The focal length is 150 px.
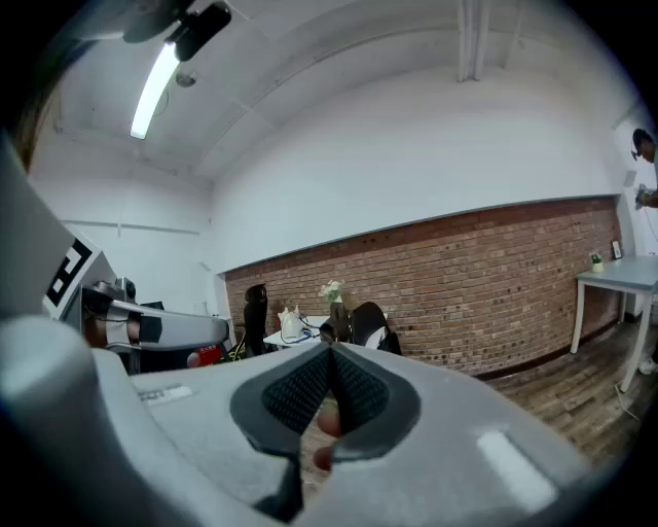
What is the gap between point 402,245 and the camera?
3.797 feet

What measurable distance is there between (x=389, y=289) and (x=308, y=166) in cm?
133.5

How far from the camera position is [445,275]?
3.335ft

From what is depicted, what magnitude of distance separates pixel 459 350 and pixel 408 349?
41.9cm

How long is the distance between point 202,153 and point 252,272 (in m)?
1.895

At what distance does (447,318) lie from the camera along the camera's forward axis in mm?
999

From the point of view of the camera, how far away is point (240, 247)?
1787 millimetres

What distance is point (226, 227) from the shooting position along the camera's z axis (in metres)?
1.929

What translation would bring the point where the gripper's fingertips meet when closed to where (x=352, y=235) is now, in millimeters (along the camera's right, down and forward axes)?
(164, -268, 1085)

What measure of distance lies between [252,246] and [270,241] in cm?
31.4

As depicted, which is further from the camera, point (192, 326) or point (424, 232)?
point (424, 232)

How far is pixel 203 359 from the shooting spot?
4.500 feet

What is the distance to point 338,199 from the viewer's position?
1228 mm

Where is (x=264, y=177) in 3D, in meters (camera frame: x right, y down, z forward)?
(-0.778, -0.989, 1.595)

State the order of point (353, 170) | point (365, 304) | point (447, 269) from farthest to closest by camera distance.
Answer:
1. point (353, 170)
2. point (447, 269)
3. point (365, 304)

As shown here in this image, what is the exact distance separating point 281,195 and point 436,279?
63.24 inches

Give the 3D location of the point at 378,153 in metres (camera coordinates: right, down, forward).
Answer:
(0.377, -0.876, 1.077)

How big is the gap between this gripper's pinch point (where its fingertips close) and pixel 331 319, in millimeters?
760

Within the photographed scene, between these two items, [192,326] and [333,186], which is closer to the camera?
[192,326]

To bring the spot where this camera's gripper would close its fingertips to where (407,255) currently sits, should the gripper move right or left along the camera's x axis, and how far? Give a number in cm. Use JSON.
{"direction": "right", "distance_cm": 59.6}

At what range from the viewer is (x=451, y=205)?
0.880 m

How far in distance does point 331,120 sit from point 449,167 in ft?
3.872

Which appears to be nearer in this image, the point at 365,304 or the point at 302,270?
the point at 365,304

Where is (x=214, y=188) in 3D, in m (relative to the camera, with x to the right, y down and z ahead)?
(-2.012, -1.269, 2.152)

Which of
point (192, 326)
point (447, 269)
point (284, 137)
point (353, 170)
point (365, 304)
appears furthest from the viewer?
point (284, 137)

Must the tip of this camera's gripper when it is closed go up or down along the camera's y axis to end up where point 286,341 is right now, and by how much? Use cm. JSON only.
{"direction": "down", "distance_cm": 45.0}

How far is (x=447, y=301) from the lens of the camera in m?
1.006
